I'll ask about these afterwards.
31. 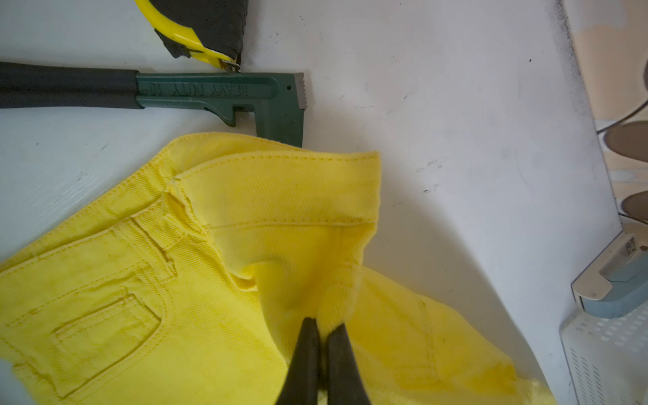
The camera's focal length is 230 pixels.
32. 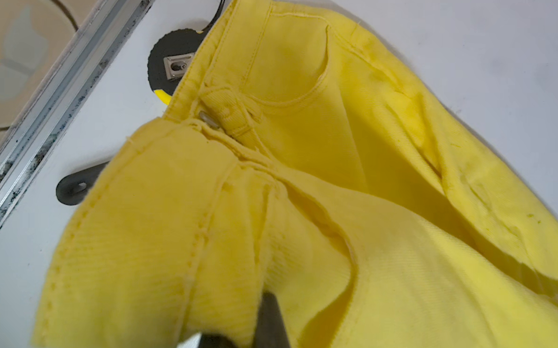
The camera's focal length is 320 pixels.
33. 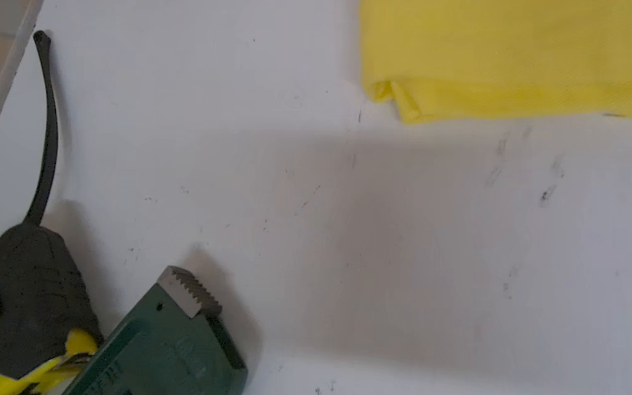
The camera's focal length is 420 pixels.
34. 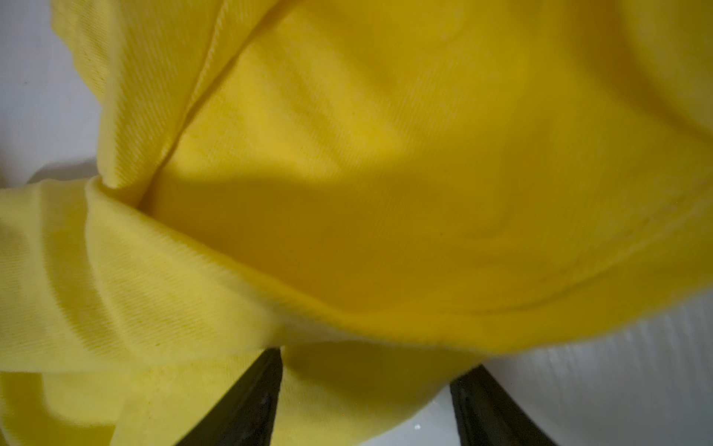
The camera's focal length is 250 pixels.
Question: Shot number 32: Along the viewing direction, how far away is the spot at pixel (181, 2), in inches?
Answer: 11.2 inches.

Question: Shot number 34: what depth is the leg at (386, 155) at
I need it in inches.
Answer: 3.6 inches.

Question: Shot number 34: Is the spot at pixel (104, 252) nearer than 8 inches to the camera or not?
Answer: Yes.

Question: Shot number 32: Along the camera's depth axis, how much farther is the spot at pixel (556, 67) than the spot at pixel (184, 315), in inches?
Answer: 9.7 inches.

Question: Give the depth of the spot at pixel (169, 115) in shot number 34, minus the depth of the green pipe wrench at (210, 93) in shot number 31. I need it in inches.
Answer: -2.9 inches.

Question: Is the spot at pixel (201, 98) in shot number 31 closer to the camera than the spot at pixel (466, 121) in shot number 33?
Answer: Yes.

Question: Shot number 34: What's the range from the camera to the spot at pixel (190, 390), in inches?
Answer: 4.4 inches.

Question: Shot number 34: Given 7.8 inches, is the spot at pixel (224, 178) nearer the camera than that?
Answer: Yes.

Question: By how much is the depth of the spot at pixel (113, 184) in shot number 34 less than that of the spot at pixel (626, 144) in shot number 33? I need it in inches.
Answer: 2.9 inches.

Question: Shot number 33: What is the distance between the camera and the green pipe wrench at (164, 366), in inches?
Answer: 7.1 inches.

